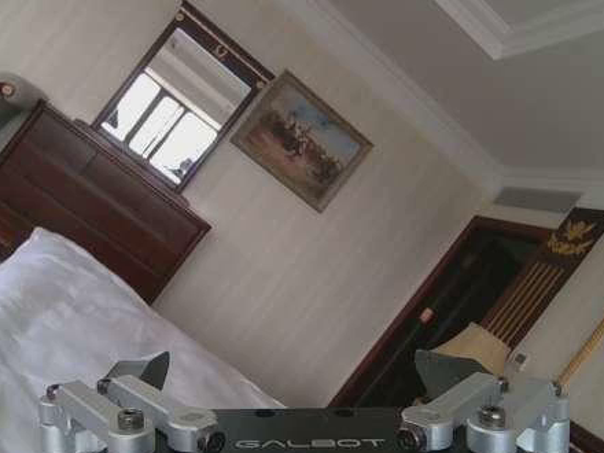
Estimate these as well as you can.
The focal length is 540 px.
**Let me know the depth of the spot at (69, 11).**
321.8 centimetres.

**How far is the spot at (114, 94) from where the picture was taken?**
330.7 centimetres.

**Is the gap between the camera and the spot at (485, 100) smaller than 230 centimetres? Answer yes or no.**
No.

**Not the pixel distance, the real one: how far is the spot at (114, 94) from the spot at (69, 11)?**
55.4 centimetres.

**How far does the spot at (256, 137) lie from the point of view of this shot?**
361.1 centimetres.

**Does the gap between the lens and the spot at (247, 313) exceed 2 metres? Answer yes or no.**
Yes.

